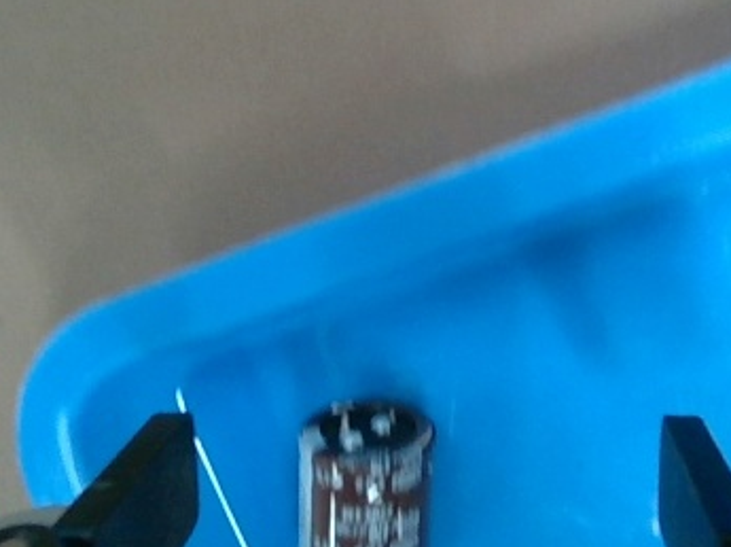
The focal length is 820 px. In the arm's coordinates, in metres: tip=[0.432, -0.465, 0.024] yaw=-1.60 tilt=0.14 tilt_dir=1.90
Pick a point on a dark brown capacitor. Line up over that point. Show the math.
Dark brown capacitor: pixel (363, 522)
Going straight down, the gripper lands at: (448, 407)
Error right in the image ~ -0.016 m
Error up in the image ~ -0.018 m
Image right, in the arm's axes = (cos(yaw), sin(yaw)) = (cos(-1.60), sin(-1.60)) = (-0.029, -1.000)
Image up, in the arm's axes = (-sin(yaw), cos(yaw)) = (1.000, -0.029)
Move = error right * image right + error up * image up = -0.016 * (-0.029, -1.000) + (-0.018) * (1.000, -0.029) = (-0.018, 0.017) m
New position = tip + move = (0.432, -0.465) + (-0.018, 0.017) = (0.414, -0.448) m
Distance to move = sqrt((-0.018)**2 + 0.017**2) = 0.025 m
Lined up to begin with (within 0.02 m)? 0.025 >= 0.02, so no
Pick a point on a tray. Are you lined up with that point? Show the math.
Tray: pixel (539, 191)
Going straight down, the gripper lands at: (448, 407)
Error right in the image ~ 0.023 m
Error up in the image ~ 0.056 m
Image right, in the arm's axes = (cos(yaw), sin(yaw)) = (cos(-1.60), sin(-1.60)) = (-0.029, -1.000)
Image up, in the arm's axes = (-sin(yaw), cos(yaw)) = (1.000, -0.029)
Move = error right * image right + error up * image up = 0.023 * (-0.029, -1.000) + 0.056 * (1.000, -0.029) = (0.055, -0.025) m
New position = tip + move = (0.432, -0.465) + (0.055, -0.025) = (0.487, -0.490) m
Distance to move = sqrt(0.055**2 + (-0.025)**2) = 0.060 m
Lined up (within 0.02 m)? 0.060 >= 0.02, so no
